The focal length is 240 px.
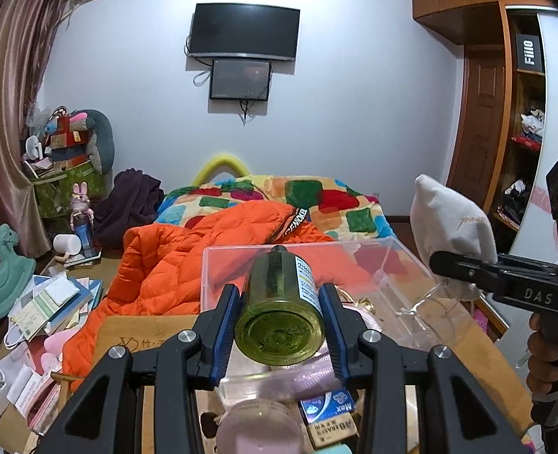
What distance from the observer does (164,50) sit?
3.989ft

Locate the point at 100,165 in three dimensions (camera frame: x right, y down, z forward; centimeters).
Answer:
(-121.7, -42.1, 128.8)

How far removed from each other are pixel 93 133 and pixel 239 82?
108.6 cm

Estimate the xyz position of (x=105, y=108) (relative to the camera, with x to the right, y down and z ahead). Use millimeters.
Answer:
(-1269, -864, 1281)

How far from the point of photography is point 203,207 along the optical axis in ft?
2.618

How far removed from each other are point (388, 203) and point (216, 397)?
228.9cm

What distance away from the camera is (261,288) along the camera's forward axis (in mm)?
106

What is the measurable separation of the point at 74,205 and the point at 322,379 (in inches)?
43.75

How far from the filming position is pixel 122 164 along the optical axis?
150.1cm

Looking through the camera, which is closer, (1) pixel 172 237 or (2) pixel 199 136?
(1) pixel 172 237

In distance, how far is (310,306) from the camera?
9.7 cm

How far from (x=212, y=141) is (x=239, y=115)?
26.5cm

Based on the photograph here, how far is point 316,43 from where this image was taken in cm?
138.6

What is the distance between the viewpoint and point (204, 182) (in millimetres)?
1714

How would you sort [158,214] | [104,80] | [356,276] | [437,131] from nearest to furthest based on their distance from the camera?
[356,276]
[158,214]
[104,80]
[437,131]

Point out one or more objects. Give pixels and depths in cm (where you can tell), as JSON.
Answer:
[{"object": "clear bin", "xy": [379, 258]}, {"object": "green bottle", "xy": [280, 313], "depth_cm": 9.6}]

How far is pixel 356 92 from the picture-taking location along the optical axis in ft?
5.265

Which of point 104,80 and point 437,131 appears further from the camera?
point 437,131
